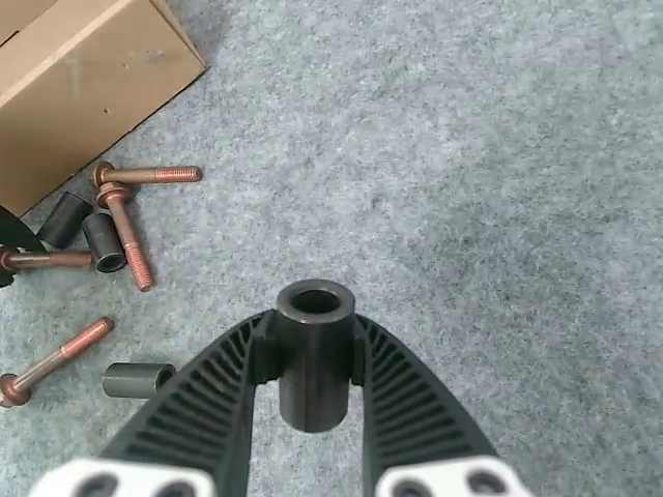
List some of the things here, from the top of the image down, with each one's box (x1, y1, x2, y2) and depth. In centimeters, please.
1. cardboard box: [0, 0, 204, 215]; 27.3 cm
2. copper bolt: [90, 160, 202, 188]; 29.9 cm
3. copper bolt: [96, 181, 154, 292]; 29.1 cm
4. copper bolt: [0, 246, 92, 272]; 28.8 cm
5. copper bolt: [0, 317, 114, 408]; 26.4 cm

